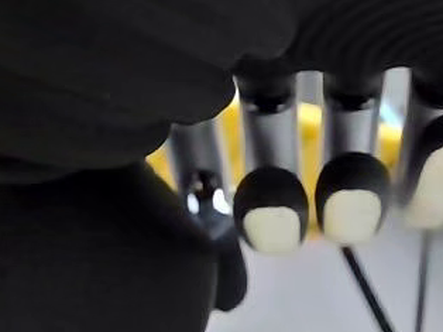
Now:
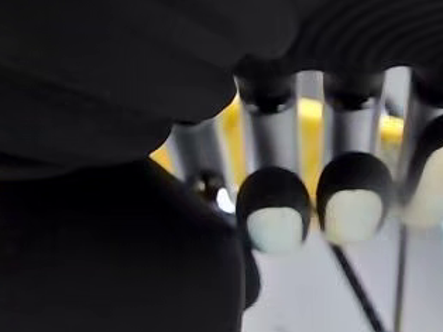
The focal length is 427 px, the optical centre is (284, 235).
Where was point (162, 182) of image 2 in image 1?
moved
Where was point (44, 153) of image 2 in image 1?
on the gripper
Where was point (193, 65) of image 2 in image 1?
on the gripper
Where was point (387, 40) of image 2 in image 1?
on the gripper
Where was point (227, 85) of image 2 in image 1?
on the gripper
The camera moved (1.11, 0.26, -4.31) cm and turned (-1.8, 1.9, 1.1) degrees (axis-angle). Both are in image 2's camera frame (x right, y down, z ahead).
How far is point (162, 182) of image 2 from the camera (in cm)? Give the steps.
In image 1: it moved, so can't triangulate
Depth by eye ≈ 9.7 cm
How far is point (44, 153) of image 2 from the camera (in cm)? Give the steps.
In image 1: it moves with the camera, so can't triangulate
Depth by eye ≈ 6.2 cm
